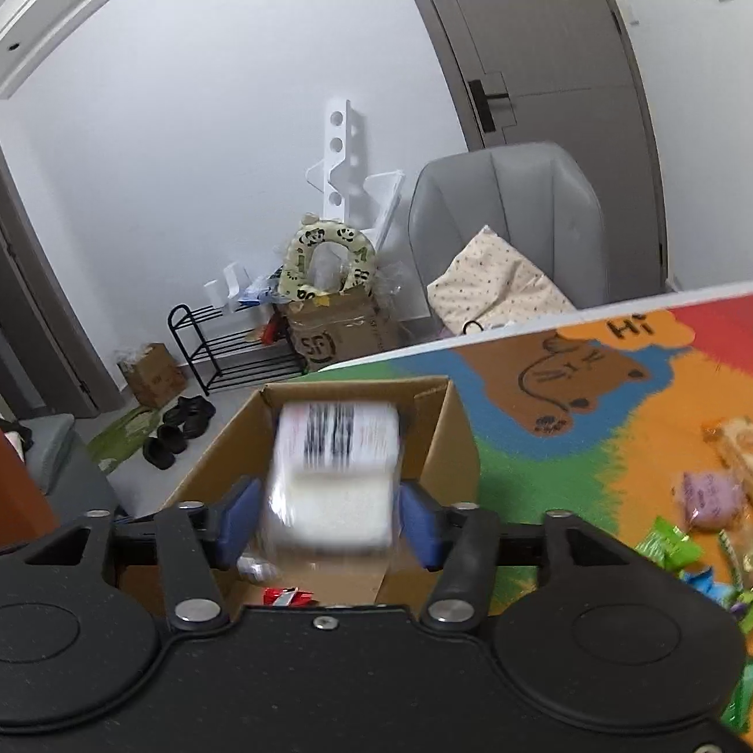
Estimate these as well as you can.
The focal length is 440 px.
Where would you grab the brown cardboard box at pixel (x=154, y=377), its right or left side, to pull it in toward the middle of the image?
Right.

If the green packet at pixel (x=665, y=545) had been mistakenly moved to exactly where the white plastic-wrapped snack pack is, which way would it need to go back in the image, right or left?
Right.

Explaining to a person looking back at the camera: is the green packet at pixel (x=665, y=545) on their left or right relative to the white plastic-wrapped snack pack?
Left.

